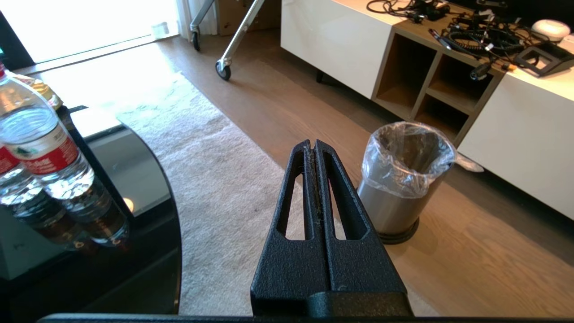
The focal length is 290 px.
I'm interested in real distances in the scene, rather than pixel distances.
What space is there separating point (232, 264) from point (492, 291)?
0.728 m

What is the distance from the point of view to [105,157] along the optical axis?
485mm

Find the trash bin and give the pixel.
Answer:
[403,179]

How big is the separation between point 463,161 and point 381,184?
220mm

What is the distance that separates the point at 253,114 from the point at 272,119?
9.3cm

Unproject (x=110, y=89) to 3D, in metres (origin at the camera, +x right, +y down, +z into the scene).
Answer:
(-0.837, -0.377, 1.388)

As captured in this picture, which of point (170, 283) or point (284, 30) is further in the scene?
point (284, 30)

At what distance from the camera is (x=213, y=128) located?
3.993 feet

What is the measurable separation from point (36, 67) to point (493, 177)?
2.140 meters

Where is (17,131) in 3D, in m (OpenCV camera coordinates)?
(-0.316, -0.044, 0.345)

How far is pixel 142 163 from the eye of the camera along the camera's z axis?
483 millimetres

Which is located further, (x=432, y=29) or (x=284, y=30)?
(x=284, y=30)

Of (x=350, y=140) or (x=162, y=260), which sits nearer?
(x=162, y=260)

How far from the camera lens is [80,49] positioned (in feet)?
5.248

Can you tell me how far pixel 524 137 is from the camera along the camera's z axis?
2.701 ft

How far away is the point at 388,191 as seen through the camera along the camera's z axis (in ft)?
2.261

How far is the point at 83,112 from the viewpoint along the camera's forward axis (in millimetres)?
572

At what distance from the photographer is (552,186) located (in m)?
0.832
